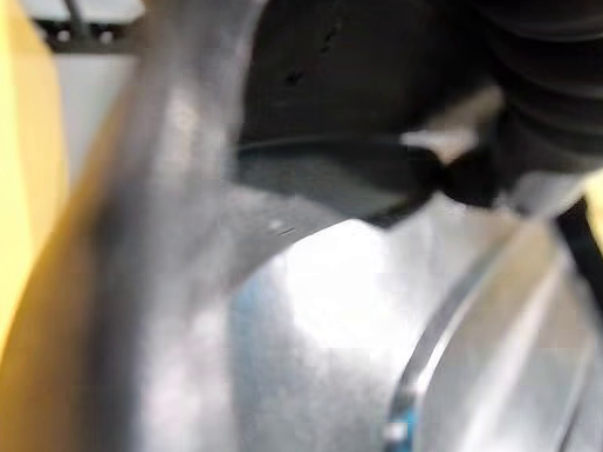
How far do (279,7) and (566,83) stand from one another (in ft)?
0.22

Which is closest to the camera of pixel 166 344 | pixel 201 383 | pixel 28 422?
pixel 166 344

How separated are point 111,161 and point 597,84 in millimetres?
87

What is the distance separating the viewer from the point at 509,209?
110mm

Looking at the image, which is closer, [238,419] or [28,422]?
[28,422]

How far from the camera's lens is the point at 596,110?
0.07 meters

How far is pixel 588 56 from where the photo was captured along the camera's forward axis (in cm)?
6.9

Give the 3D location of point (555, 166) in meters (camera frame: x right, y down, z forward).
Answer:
(0.061, -0.014, 0.085)

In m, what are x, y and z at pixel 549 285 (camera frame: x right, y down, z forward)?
(0.105, 0.025, 0.148)

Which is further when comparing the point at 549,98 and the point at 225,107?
the point at 549,98

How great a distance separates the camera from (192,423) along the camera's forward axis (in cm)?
3.3

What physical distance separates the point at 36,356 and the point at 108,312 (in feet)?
0.04

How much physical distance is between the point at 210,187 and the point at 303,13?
0.07 m

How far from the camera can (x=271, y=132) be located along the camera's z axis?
114 mm

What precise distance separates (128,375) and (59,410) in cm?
1.0

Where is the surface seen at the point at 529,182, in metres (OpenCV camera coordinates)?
(0.063, -0.012, 0.097)

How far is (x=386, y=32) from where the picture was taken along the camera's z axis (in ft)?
0.30

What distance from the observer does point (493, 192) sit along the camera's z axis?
114 mm

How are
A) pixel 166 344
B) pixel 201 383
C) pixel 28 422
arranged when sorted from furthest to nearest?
pixel 201 383
pixel 28 422
pixel 166 344

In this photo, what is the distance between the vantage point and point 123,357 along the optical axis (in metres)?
0.06

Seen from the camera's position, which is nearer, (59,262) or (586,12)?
(59,262)

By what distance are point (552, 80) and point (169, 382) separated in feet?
0.29

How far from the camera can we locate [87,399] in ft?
0.18
